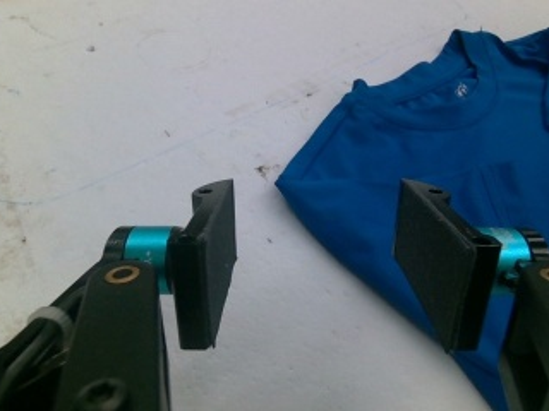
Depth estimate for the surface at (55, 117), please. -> It's roughly 210 millimeters from the lens.
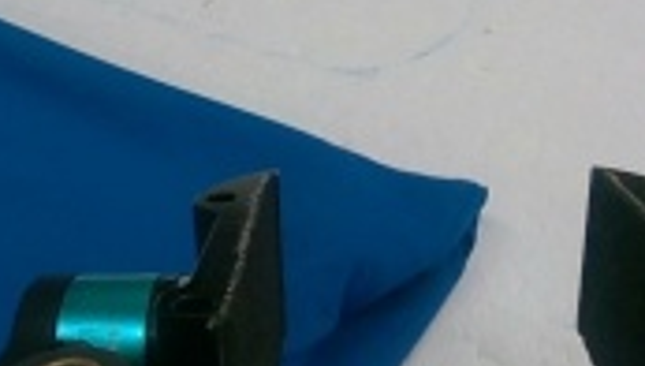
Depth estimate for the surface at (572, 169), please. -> It's roughly 206 millimeters from the lens.
